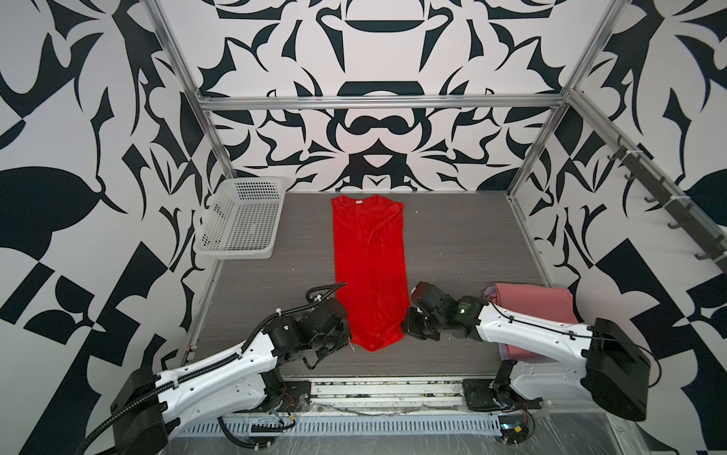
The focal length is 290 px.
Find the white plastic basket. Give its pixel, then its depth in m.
(242, 218), 1.143 m
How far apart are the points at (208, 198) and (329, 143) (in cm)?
48.7
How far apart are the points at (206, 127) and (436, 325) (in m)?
0.99
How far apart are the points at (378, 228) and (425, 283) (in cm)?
44.0
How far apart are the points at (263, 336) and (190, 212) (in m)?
0.61
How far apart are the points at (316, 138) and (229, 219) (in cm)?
46.7
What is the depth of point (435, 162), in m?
1.18
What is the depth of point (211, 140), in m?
1.04
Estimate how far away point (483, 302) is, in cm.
59.1
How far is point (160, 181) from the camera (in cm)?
80.4
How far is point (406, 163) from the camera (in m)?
1.18
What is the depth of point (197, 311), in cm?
95.3
